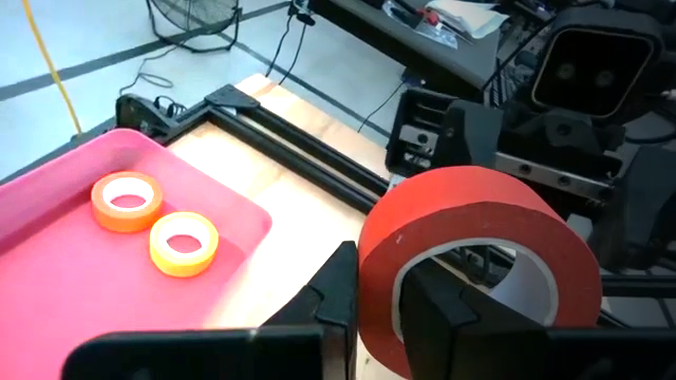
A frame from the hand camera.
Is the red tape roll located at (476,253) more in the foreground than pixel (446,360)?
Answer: Nope
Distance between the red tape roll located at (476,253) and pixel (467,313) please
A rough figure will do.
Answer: Straight line: 18 inches.
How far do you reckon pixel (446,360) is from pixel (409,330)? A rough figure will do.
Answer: About 1 inch.
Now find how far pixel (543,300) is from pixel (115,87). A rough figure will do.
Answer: Approximately 81 inches.
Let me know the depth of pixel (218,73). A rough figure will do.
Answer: Maybe 82 inches.
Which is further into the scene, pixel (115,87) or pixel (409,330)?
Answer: Pixel (115,87).
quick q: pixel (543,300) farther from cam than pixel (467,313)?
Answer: Yep
